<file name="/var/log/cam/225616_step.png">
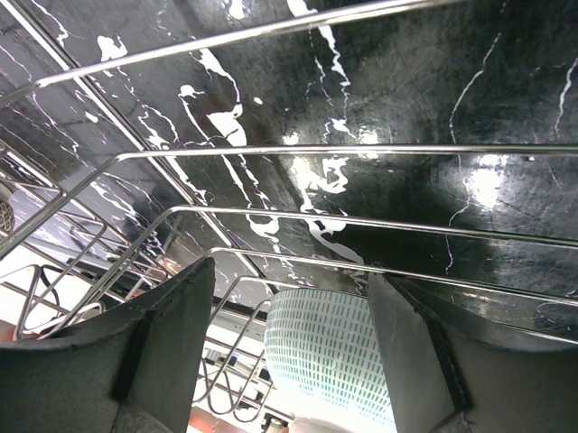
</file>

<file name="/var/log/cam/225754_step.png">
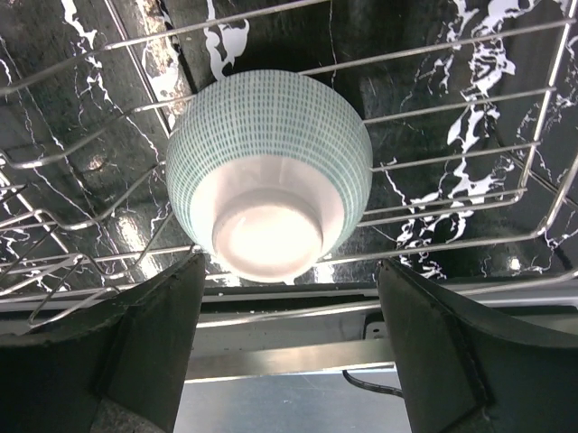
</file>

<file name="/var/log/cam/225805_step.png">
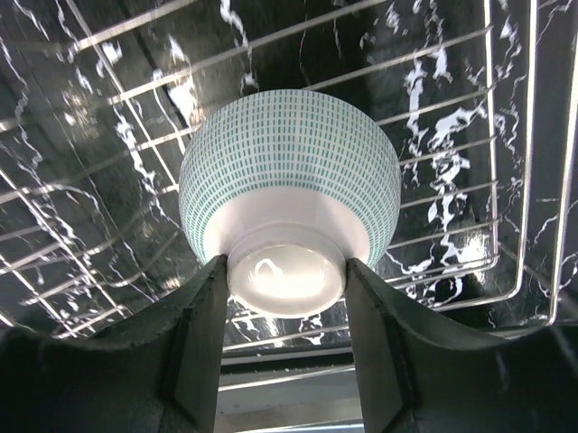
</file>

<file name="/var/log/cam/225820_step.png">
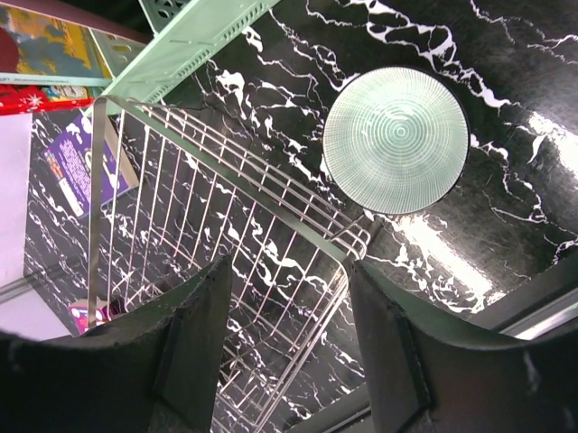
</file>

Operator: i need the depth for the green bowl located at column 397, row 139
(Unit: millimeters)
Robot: Approx. 273mm
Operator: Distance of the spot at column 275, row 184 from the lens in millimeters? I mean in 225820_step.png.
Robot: Approx. 408mm
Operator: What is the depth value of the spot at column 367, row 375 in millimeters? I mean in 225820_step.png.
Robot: Approx. 118mm
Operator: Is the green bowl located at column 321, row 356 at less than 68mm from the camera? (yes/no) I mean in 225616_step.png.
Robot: No
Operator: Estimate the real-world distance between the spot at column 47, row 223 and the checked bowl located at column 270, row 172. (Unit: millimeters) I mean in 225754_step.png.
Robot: Approx. 213mm
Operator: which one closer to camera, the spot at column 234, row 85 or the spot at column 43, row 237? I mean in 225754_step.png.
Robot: The spot at column 234, row 85
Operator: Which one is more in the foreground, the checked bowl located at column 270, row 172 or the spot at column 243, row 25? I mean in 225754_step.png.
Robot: The checked bowl located at column 270, row 172
